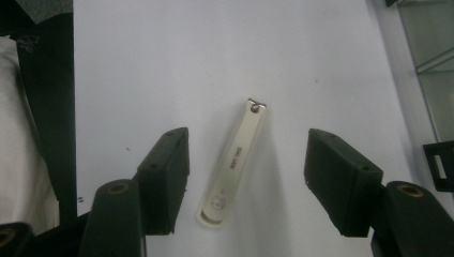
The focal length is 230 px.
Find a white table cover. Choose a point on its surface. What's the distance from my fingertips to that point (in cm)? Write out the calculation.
Where the fingertips would meet: at (245, 142), depth ≈ 11.2 cm
White table cover: at (161, 64), depth ≈ 14.1 cm
Ahead = object depth - fingertip depth = 14.1 - 11.2 = 2.9 cm
Right of the fingertips ≈ -4.9 cm
Down from the fingertips ≈ -4.5 cm
Total distance = √(ahead² + right² + down²) = √(2.9² + (-4.9)² + (-4.5)²) = 7.3 cm
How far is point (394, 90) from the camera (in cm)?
14.4
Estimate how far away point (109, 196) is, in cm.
6.0
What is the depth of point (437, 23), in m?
0.127
